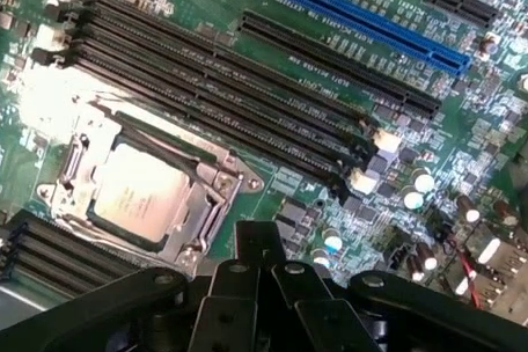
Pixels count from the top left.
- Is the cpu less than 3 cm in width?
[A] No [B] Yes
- [A] No
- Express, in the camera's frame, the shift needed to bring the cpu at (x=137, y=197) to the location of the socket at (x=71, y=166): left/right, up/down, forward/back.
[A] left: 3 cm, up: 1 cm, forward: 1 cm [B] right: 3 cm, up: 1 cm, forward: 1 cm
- [A] left: 3 cm, up: 1 cm, forward: 1 cm
